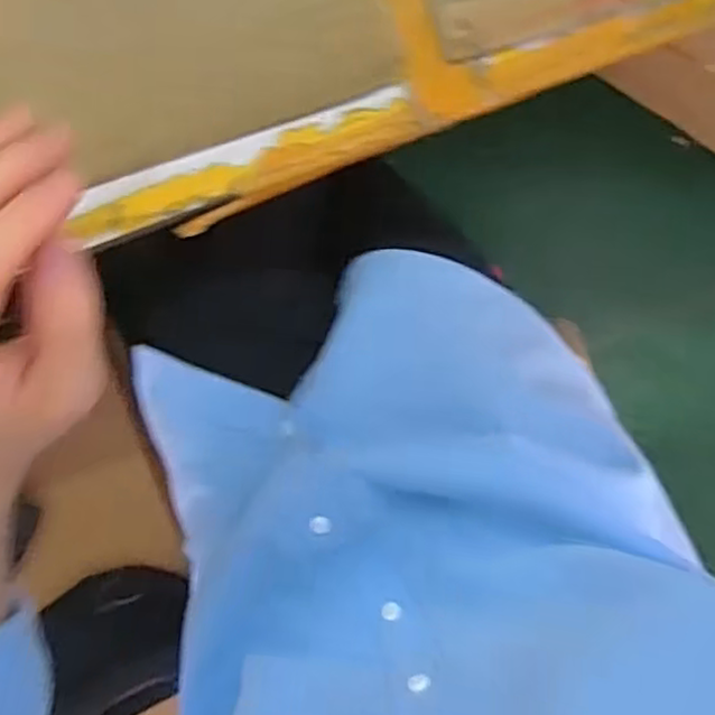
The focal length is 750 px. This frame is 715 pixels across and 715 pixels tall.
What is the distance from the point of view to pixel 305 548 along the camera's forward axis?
1.501ft

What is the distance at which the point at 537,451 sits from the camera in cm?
45.8

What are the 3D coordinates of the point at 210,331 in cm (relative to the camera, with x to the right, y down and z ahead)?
(-12.4, -2.6, 61.1)

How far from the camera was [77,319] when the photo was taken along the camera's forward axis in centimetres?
24.3

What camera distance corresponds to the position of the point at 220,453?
49.9cm

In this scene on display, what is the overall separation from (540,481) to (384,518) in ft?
0.286

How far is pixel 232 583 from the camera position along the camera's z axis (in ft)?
1.547

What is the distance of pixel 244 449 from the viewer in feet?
1.603

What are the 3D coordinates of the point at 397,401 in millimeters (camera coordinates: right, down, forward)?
(20, 22, 472)

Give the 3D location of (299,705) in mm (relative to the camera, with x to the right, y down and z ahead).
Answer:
(-33, 167, 407)

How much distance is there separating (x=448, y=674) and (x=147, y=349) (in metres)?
0.277

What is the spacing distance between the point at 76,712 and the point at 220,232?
581 mm

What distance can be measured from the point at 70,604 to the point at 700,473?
0.843 meters

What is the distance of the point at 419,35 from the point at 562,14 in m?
0.078

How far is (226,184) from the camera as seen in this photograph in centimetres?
41.8

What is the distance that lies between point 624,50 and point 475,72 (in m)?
0.082

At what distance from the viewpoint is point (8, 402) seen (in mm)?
237

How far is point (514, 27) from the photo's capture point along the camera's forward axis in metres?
0.402
